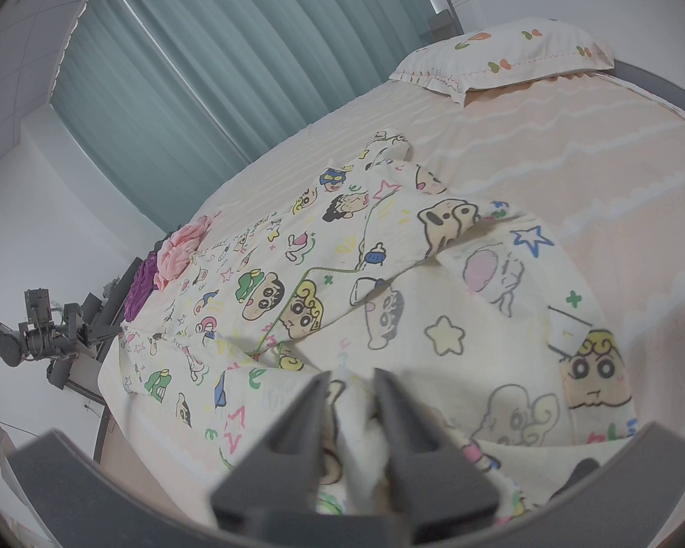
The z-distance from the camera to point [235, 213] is 566 mm.
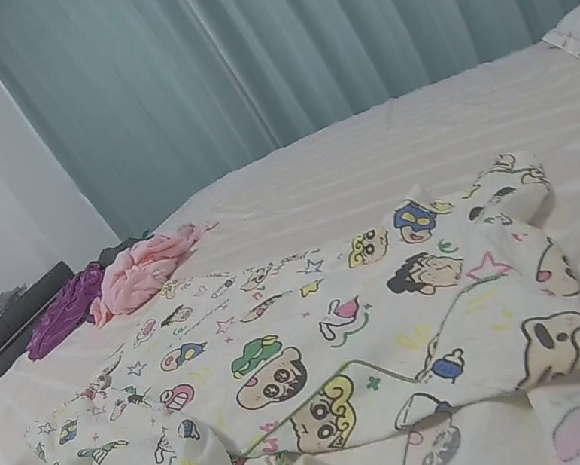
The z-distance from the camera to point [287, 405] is 233 mm.
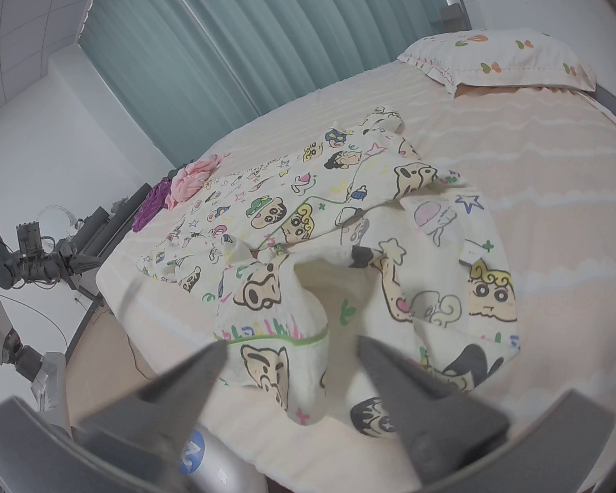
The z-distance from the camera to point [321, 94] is 847 mm.
